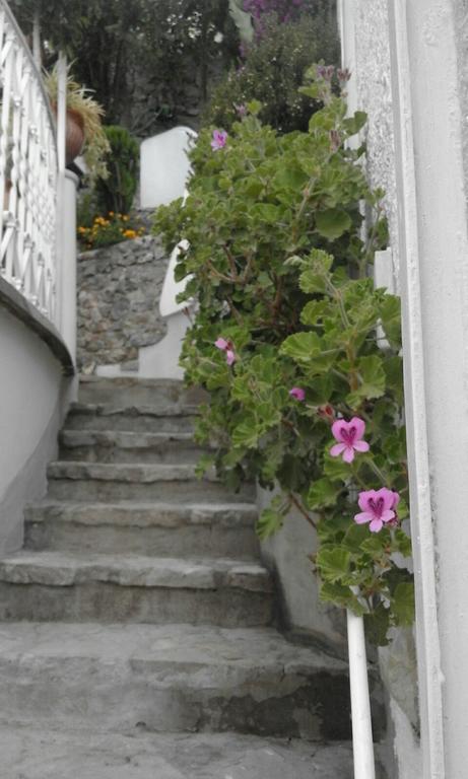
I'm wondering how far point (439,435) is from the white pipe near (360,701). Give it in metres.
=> 0.73 metres
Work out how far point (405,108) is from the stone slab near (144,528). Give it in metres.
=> 2.34 metres
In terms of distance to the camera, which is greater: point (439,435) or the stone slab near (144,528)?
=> The stone slab near (144,528)
